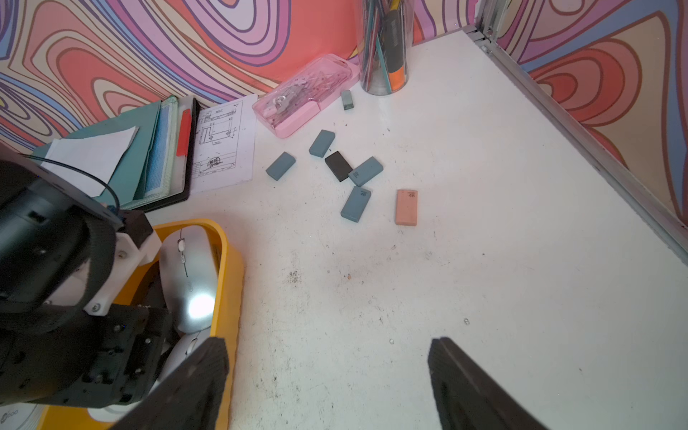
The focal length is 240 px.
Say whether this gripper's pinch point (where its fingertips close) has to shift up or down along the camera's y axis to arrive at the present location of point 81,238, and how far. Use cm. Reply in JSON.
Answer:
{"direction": "up", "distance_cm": 3.7}

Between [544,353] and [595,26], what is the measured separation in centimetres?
41.2

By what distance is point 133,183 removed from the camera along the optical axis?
1.272 feet

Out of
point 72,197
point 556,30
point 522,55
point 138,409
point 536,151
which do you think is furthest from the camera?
point 522,55

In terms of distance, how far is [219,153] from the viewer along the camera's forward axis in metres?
0.44

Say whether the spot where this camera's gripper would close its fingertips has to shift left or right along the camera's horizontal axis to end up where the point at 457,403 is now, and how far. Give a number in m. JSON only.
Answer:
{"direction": "right", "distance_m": 0.040}

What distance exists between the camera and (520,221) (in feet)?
0.95

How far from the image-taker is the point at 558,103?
405 mm

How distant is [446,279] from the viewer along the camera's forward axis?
0.898 feet

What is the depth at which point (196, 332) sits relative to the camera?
25.3cm

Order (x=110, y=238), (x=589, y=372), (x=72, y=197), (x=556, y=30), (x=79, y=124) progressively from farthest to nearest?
(x=79, y=124) > (x=556, y=30) > (x=589, y=372) > (x=110, y=238) > (x=72, y=197)

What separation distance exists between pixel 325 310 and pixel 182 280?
16.2 centimetres

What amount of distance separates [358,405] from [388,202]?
0.22m

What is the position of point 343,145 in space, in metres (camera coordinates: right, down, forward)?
(0.017, -0.106, 0.397)

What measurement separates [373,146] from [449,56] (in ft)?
0.80

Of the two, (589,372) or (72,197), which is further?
(589,372)

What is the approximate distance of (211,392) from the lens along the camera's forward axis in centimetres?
8.3

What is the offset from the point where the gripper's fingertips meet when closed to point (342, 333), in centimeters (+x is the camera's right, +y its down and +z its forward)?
(1.0, 7.3, 17.2)

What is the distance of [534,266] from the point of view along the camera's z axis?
10.39 inches

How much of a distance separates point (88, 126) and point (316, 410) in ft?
2.15

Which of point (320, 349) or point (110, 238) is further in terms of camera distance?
point (320, 349)

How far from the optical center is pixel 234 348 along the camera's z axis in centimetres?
27.3

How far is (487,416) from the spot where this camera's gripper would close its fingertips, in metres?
0.05

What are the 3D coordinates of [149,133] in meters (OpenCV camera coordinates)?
(-0.339, -0.139, 0.446)

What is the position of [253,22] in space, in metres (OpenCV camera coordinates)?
(-0.141, -0.319, 0.428)

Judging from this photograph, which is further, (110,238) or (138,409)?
(110,238)

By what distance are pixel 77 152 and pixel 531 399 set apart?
75.0cm
